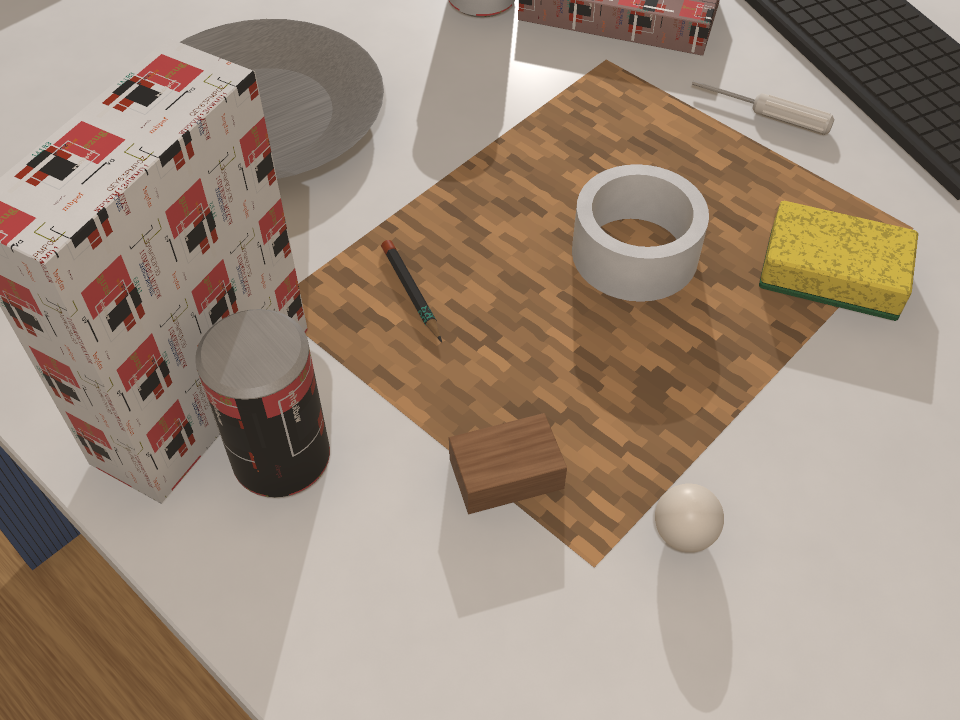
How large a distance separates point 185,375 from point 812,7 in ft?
2.279

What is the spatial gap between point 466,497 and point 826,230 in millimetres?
351

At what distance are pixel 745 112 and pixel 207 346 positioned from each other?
0.546m

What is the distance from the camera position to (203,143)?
22.51 inches

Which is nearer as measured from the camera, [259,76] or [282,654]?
[282,654]

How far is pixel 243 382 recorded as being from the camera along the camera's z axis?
596mm

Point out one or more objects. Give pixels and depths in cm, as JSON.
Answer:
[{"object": "ball", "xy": [689, 517], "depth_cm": 63.7}, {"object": "sponge", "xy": [840, 260], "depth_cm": 77.4}]

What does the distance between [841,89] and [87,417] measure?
27.48 inches

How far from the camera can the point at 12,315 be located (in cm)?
57.2

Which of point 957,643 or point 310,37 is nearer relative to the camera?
point 957,643

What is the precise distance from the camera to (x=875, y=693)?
2.012ft

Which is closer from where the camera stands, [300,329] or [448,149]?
[300,329]

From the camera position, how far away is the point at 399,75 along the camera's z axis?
95.4 cm

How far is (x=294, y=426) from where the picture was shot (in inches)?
24.89

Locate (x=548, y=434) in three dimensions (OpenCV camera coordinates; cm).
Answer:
(4.5, 4.9, 68.7)

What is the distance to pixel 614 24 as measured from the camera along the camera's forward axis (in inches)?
38.39

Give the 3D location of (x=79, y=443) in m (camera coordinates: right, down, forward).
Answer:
(-0.261, 0.054, 0.680)

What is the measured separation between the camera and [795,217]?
801 mm
